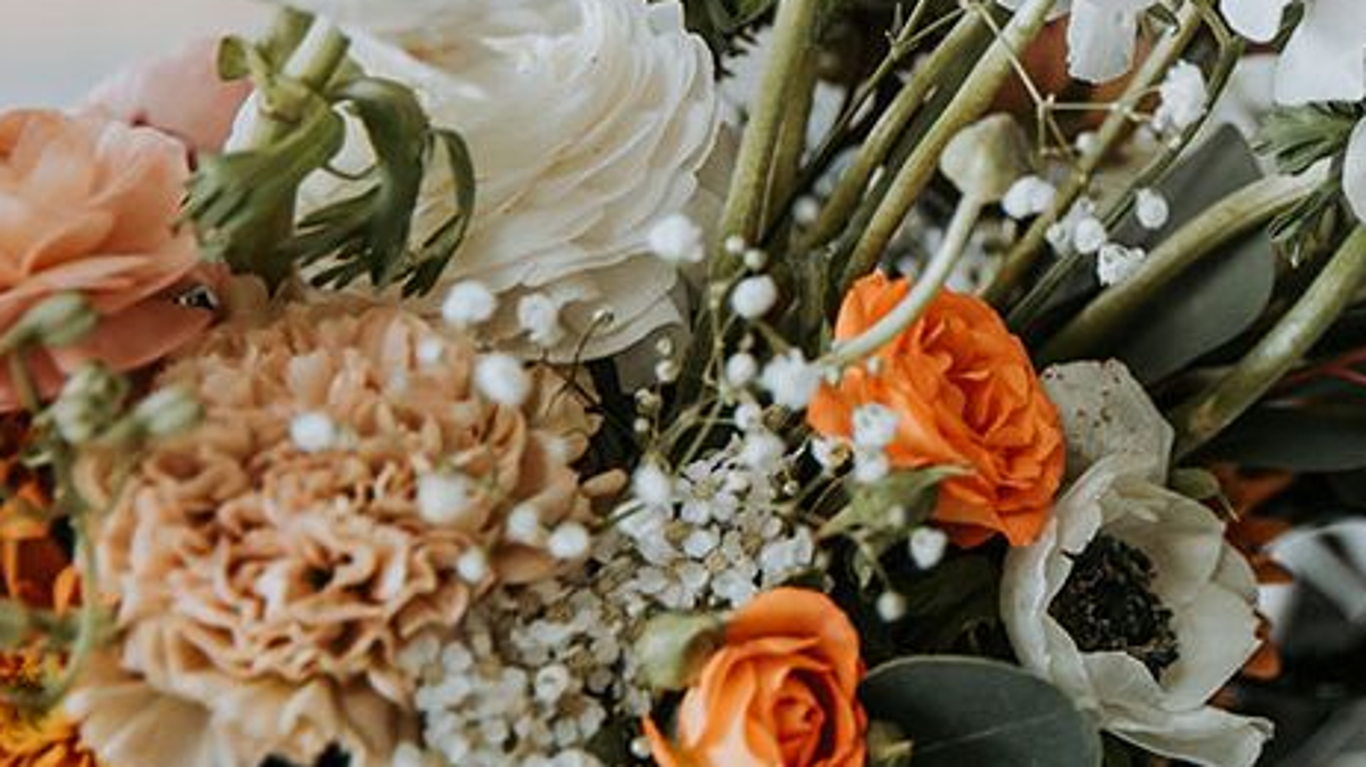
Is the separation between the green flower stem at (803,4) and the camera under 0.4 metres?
no
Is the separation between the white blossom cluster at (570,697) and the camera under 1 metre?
yes
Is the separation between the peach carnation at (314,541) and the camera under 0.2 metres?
no
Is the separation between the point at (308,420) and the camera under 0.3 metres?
no
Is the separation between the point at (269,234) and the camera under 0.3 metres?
no
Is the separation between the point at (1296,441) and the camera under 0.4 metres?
no
